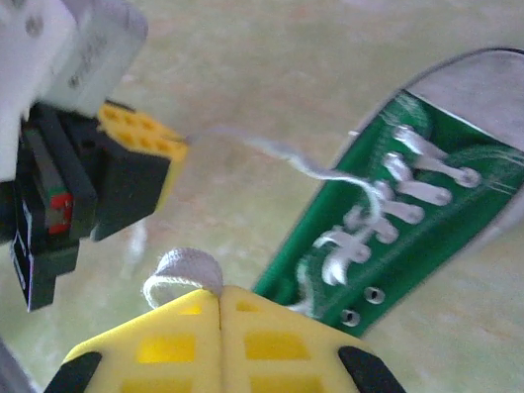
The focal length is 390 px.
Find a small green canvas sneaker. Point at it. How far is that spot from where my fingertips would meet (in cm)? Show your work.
Where the fingertips would meet: at (219, 307), depth ~ 9.3 cm
Small green canvas sneaker: at (439, 152), depth ~ 19.9 cm
Ahead = object depth - fingertip depth = 19.9 - 9.3 = 10.6 cm
Right of the fingertips ~ 11.6 cm
Down from the fingertips ~ -3.8 cm
Distance = sqrt(ahead**2 + right**2 + down**2) = sqrt(10.6**2 + 11.6**2 + (-3.8)**2) = 16.2 cm
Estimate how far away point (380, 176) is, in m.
0.215
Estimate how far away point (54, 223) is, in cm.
13.9
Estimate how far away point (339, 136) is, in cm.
26.7
